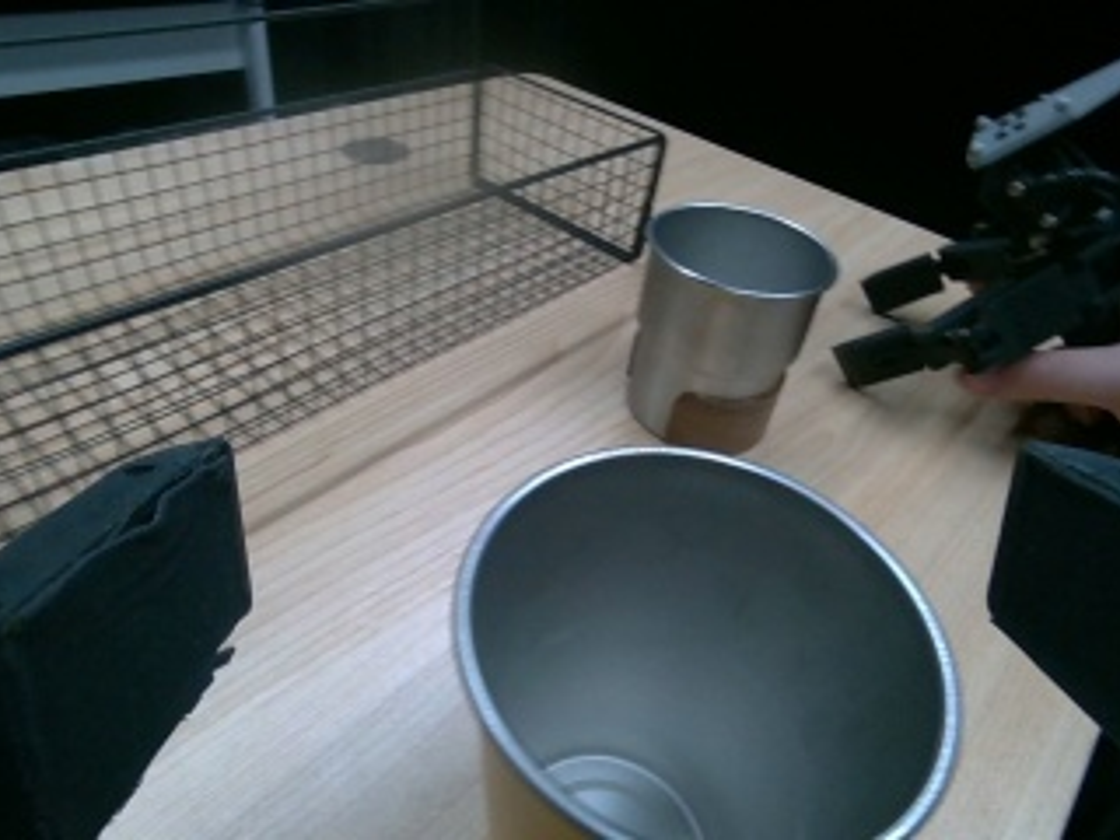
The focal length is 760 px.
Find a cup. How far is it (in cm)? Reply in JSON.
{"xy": [705, 656], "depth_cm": 18.9}
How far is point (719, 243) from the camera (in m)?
0.34
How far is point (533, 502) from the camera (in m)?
0.15
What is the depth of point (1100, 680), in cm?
7.3
